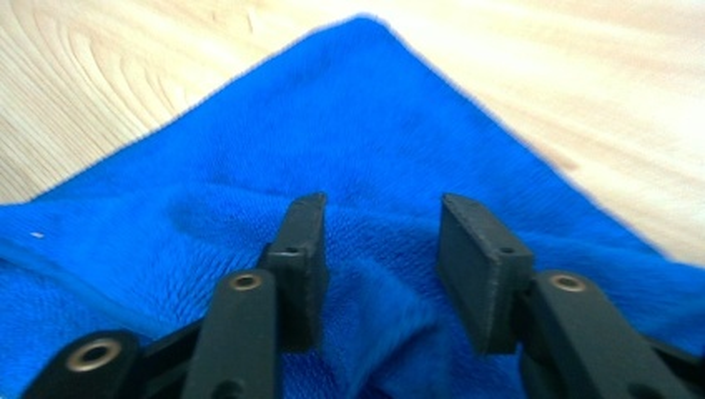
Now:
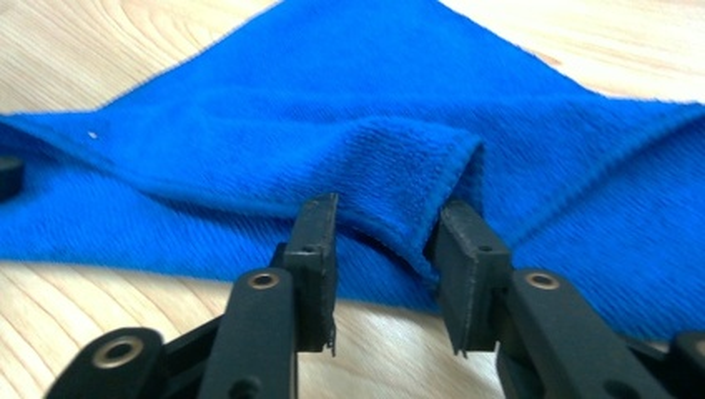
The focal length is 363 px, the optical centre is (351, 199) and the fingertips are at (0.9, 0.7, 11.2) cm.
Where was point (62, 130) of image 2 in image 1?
[4, 232]
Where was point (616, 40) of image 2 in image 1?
[640, 141]
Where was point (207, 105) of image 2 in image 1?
[170, 200]
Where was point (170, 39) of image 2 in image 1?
[142, 98]
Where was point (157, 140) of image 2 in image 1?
[110, 240]
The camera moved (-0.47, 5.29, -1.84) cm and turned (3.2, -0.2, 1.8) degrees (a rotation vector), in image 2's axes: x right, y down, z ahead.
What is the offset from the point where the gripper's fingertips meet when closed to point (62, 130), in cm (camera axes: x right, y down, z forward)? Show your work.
Same point in image 1: (4, 232)
Lens distortion: small
With the camera's turn undone = (4, 232) rotated by (-3.2, 0.2, -1.8) degrees = (5, 263)
Parallax in y = 263 - 130 = 133 px
Pixels from centre = 263 - 199 = 64 px
Depth = (focal length * move down - pixels from centre * move ahead) / parallax = (363 * 5.29 - 64 * (-1.84)) / 133 = (1920.27 - (-117.76)) / 133 = 2038.03 / 133 = 15.3 cm
Right of the camera ≈ -12.4 cm
Down from the camera ≈ -2.9 cm
Offset = (right, down, depth) - fingertips = (-12.4, -2.9, 15.3) - (0.9, 0.7, 11.2) = (-13.3, -3.6, 4.1) cm
If I closed now, would that point be between the fingertips? no
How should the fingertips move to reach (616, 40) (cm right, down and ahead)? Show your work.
Same point in image 1: (640, 141)
Lens distortion: small
With the camera's turn undone = (640, 141) rotated by (-3.2, 0.2, -1.8) degrees = (638, 153)
Parallax in y = 153 - 40 = 113 px
Pixels from centre = 153 - 199 = -46 px
Depth = (focal length * move down - pixels from centre * move ahead) / parallax = (363 * 5.29 - (-46) * (-1.84)) / 113 = (1920.27 - 84.64) / 113 = 1835.63 / 113 = 16.2 cm
Right of the camera = (x - centre x) * depth / focal length = (616 - 351) * 16.2 / 363 = 11.8 cm
Down from the camera = (y - centre y) * depth / focal length = (40 - 199) * 16.2 / 363 = -7.1 cm
Offset = (right, down, depth) - fingertips = (11.8, -7.1, 16.2) - (0.9, 0.7, 11.2) = (10.9, -7.8, 5.0) cm
If I closed now, would that point be between the fingertips? no
